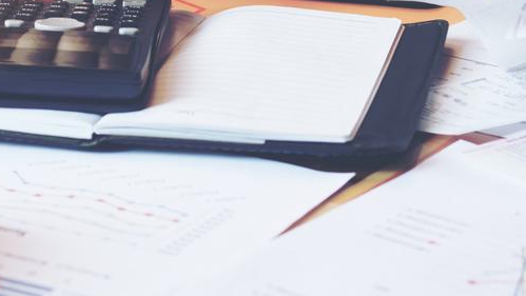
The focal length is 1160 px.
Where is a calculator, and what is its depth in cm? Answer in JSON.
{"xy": [56, 48], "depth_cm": 50.6}
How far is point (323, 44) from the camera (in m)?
0.541
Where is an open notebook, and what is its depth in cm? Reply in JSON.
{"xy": [220, 86], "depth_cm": 49.8}
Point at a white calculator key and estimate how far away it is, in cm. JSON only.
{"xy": [58, 24], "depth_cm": 53.3}
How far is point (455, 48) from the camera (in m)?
0.571
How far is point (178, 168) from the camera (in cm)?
46.7
